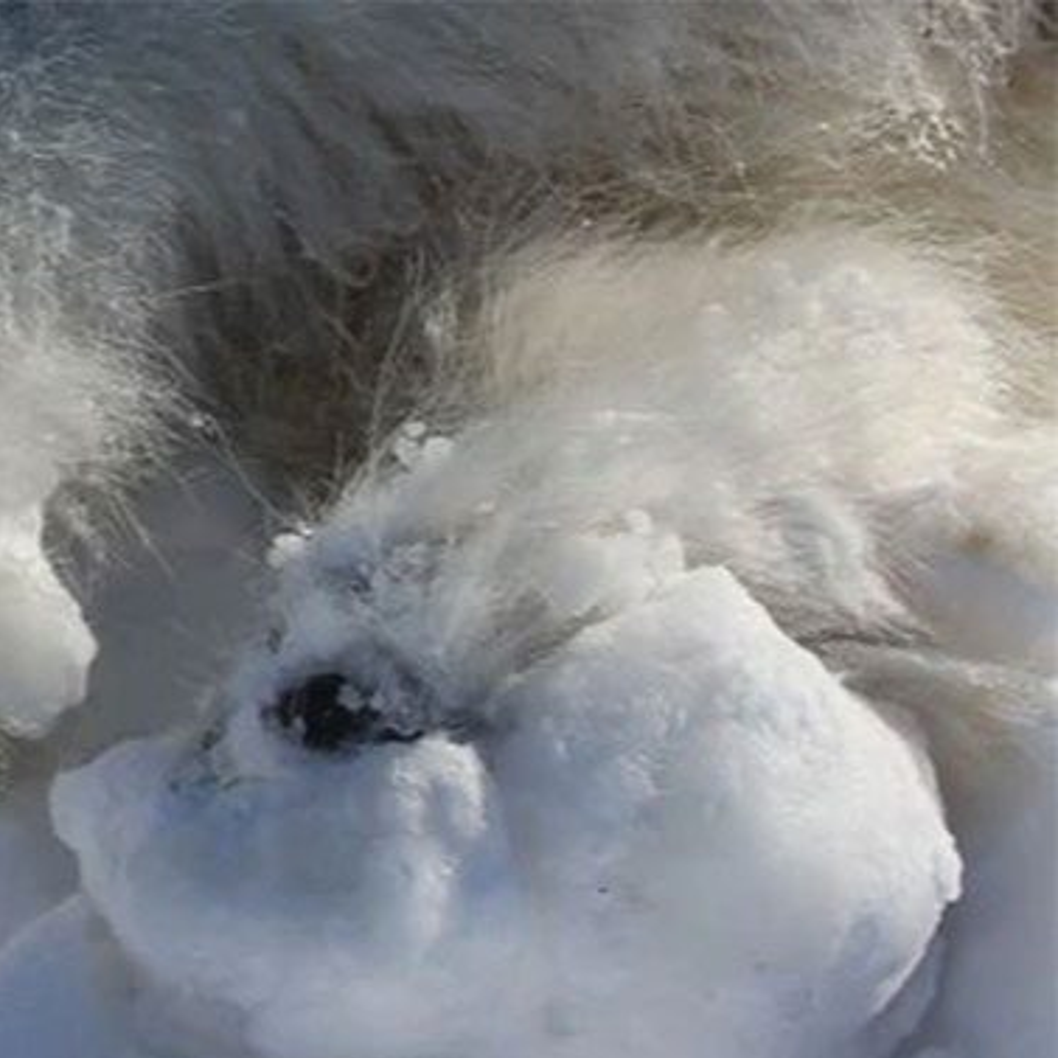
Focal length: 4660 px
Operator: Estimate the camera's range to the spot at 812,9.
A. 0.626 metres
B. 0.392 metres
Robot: A.
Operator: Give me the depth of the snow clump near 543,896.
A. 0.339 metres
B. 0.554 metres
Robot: B.
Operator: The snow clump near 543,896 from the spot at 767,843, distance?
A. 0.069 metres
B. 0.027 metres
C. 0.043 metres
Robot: B.
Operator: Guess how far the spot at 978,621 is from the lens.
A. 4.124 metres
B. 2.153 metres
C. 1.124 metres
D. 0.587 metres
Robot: D.
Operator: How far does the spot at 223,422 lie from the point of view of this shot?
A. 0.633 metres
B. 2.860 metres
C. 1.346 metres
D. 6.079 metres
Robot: A.
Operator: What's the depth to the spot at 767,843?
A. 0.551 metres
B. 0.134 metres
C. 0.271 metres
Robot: A.
